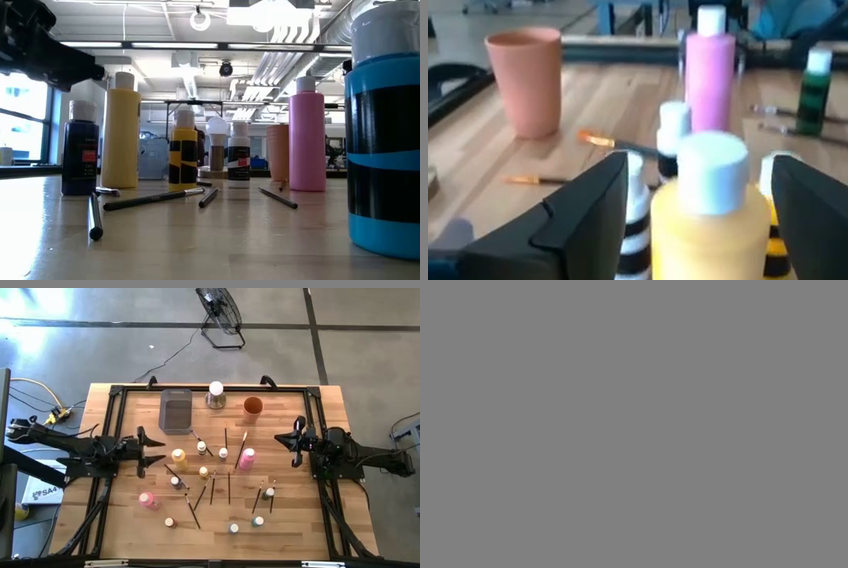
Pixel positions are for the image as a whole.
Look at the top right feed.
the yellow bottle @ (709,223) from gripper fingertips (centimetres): 4.5
